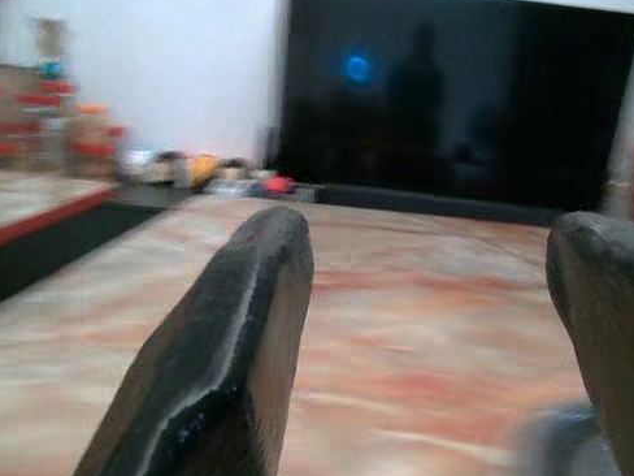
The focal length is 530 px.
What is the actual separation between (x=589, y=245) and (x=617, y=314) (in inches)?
0.47

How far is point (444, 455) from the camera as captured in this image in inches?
11.65

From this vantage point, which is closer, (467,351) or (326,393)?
(326,393)

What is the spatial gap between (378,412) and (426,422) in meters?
0.032

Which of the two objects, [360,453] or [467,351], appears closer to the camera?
[360,453]

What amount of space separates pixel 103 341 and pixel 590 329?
15.57 inches

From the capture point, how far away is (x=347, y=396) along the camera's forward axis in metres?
0.361

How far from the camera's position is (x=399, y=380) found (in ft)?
1.276

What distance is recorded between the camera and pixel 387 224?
955 millimetres

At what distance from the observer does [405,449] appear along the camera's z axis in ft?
0.994

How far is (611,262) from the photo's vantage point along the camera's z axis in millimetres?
72

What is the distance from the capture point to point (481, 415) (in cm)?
34.3

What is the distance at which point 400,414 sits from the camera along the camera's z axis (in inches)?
13.47

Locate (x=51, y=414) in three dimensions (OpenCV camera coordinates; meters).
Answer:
(-0.158, 0.105, 0.317)

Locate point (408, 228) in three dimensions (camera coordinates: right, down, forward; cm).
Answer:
(16.5, -1.7, 93.0)

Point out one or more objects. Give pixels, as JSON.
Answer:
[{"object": "dark tv", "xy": [455, 92]}]

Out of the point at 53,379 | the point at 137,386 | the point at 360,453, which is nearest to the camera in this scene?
the point at 137,386

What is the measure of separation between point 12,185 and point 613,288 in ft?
3.889
